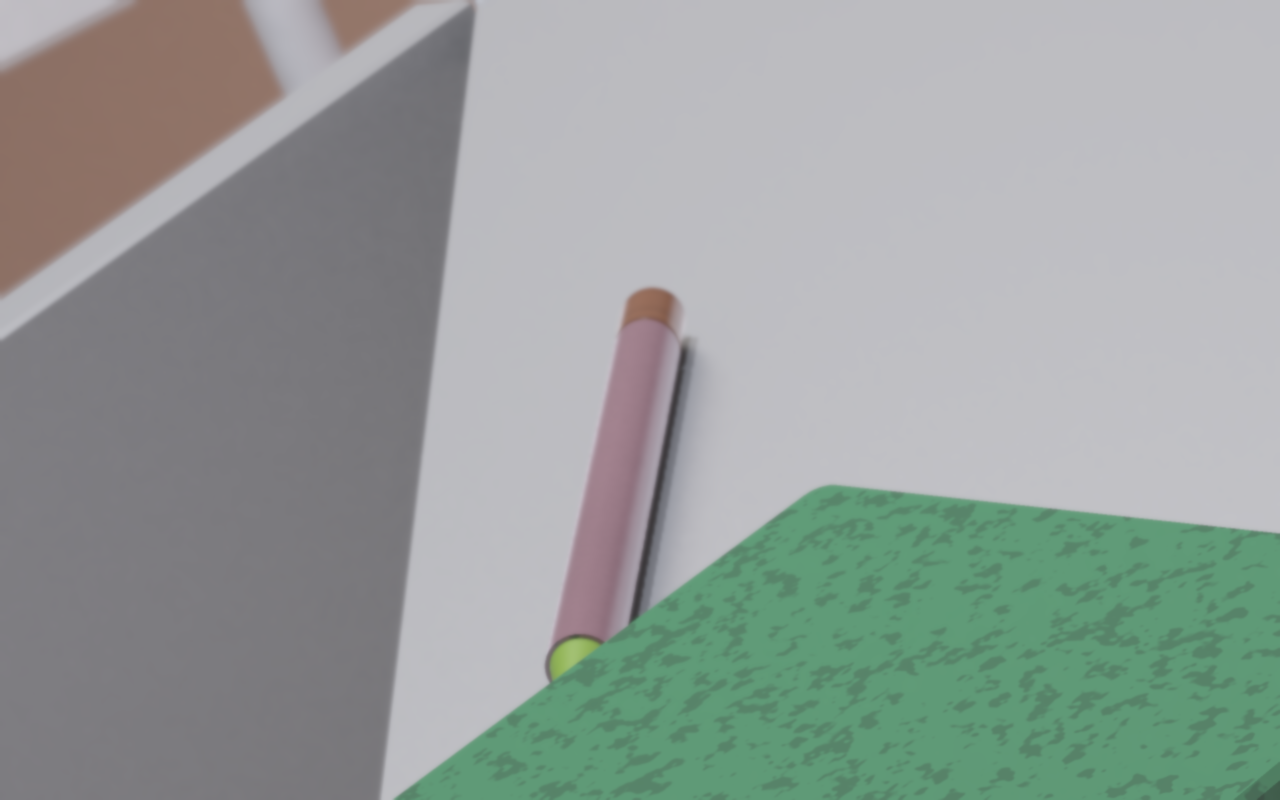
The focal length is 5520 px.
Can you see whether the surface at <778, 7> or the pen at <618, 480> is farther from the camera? the surface at <778, 7>
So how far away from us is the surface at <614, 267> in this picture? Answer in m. about 0.802 m
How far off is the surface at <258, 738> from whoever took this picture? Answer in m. about 0.923 m
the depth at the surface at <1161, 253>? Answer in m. about 0.724 m
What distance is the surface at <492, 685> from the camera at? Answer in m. about 0.681 m
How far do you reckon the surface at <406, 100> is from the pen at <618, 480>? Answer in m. about 0.255 m
